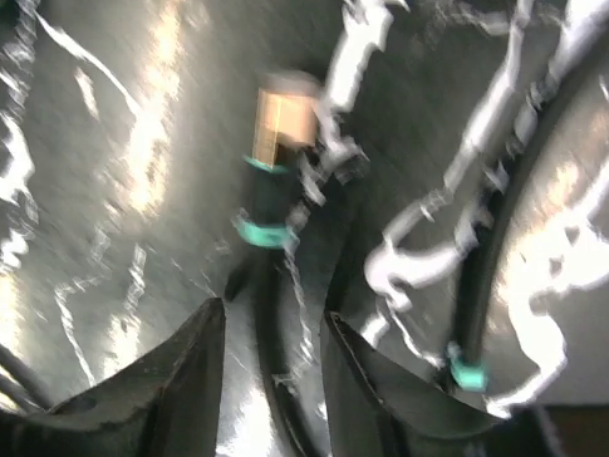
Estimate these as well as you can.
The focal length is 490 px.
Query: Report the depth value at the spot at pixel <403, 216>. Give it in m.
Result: 0.136 m
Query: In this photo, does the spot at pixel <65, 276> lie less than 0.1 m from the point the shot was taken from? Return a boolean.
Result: false
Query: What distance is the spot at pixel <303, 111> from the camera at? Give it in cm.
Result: 12.5 cm
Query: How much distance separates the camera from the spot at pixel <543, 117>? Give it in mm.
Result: 122 mm
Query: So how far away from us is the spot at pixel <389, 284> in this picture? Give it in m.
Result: 0.145 m
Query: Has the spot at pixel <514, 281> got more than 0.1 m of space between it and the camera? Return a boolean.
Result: true
